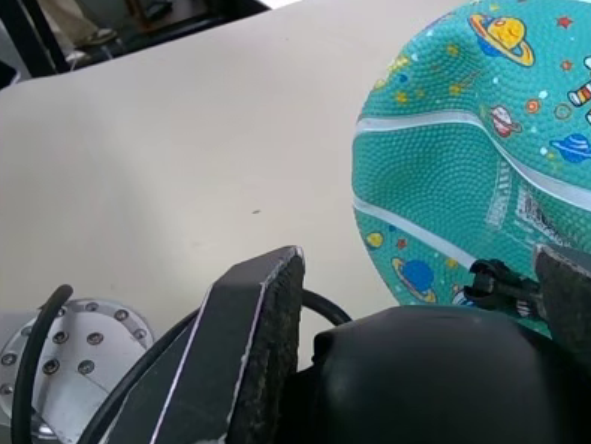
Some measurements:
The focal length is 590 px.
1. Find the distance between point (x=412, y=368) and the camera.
7.3 cm
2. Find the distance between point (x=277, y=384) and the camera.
7.8 cm
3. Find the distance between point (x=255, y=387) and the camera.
6.7 cm
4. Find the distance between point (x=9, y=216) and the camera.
50.3 cm
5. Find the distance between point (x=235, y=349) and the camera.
6.6 cm
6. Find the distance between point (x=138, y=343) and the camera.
25.6 cm
